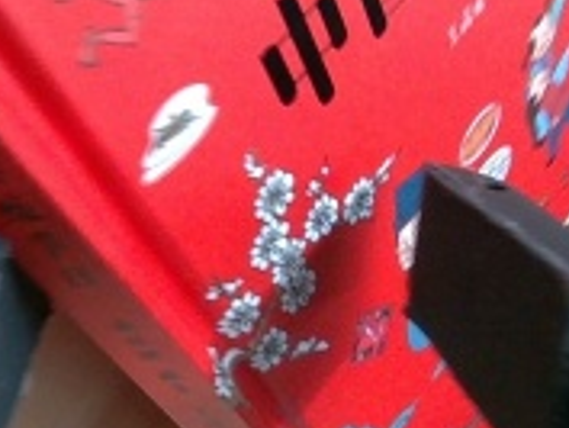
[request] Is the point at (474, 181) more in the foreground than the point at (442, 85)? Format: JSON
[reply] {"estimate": true}
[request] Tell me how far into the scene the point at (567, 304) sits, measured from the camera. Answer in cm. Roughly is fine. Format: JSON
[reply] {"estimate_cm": 7}
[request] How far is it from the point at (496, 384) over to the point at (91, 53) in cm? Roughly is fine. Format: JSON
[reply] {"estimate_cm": 6}
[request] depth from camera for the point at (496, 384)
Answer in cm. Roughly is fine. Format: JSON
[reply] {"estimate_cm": 9}
